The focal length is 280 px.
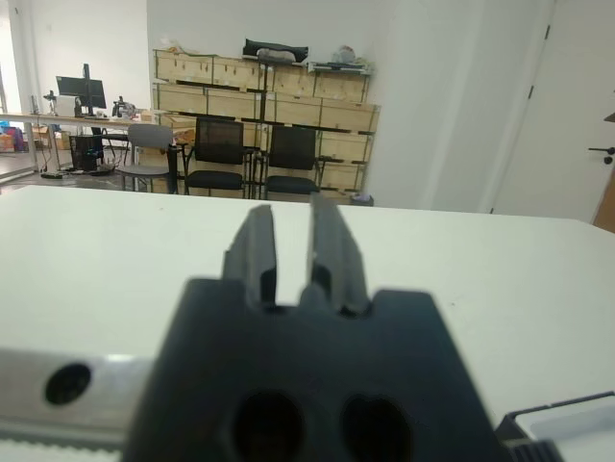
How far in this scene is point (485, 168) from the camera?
2303 mm

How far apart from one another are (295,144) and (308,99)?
1.579ft

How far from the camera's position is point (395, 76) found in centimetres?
237.9

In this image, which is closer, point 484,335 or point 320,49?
point 484,335

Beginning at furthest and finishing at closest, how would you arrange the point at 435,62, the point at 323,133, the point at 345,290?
the point at 323,133, the point at 435,62, the point at 345,290

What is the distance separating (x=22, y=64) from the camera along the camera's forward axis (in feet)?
11.907

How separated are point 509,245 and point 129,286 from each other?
0.618 metres

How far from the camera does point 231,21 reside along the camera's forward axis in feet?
8.731

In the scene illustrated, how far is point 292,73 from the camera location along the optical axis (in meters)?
2.709

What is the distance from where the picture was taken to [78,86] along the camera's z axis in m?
2.815

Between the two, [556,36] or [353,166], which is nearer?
[556,36]

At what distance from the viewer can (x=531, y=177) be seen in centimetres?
204.0

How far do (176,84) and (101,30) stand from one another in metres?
1.911

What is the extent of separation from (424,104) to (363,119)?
0.543m

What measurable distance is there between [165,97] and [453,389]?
327.1cm

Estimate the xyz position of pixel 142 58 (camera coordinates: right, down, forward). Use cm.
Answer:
(-189.0, -222.4, 360.1)

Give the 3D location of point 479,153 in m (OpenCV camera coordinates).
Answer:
(1.516, -0.632, 2.265)

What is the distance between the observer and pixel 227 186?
2384mm

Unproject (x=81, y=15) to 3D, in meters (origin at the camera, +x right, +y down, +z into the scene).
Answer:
(-2.659, -2.747, 3.493)

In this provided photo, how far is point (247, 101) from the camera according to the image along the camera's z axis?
2770 millimetres

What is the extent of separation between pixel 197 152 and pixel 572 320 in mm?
2659

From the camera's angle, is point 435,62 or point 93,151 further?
point 93,151

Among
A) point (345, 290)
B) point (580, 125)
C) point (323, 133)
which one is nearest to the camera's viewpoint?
point (345, 290)
